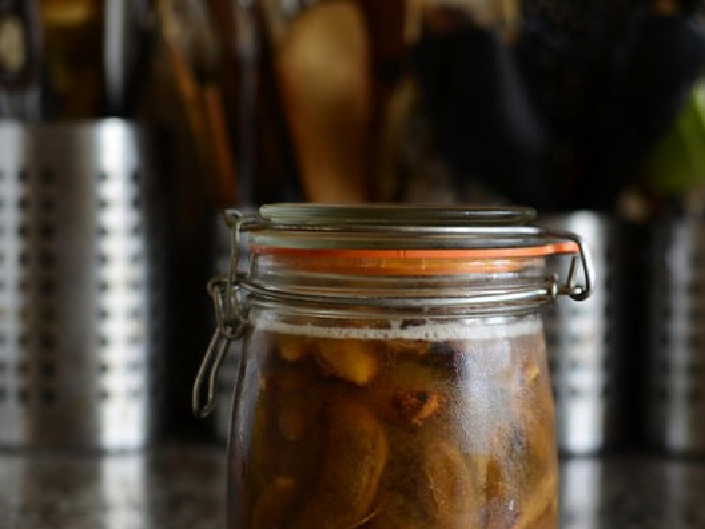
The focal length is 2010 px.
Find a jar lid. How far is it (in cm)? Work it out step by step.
Location: (382, 255)
Opposite edges: (208, 285), (582, 245)
Size in the image = sqrt((582 - 208)^2 + (285 - 245)^2) = 376 px
Actual size: about 11.7 cm
Depth = focal length * actual size / size in the image = 2010 * 11.7 / 376 = 62.5 cm
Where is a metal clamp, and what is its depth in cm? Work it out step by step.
Location: (223, 322)
Opposite edges: (202, 416), (242, 215)
Size in the image = sqrt((242 - 202)^2 + (416 - 215)^2) = 205 px
Actual size: about 6.7 cm
Depth = focal length * actual size / size in the image = 2010 * 6.7 / 205 = 65.7 cm
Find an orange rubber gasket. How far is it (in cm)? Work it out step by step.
Location: (425, 253)
Opposite edges: (254, 250), (577, 250)
Size in the image = 577 - 254 = 323 px
Actual size: about 10.1 cm
Depth = focal length * actual size / size in the image = 2010 * 10.1 / 323 = 62.9 cm
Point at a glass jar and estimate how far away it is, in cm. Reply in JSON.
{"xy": [391, 429], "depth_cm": 61.5}
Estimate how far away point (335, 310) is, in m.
0.624
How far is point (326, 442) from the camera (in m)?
0.617
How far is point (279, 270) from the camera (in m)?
0.637
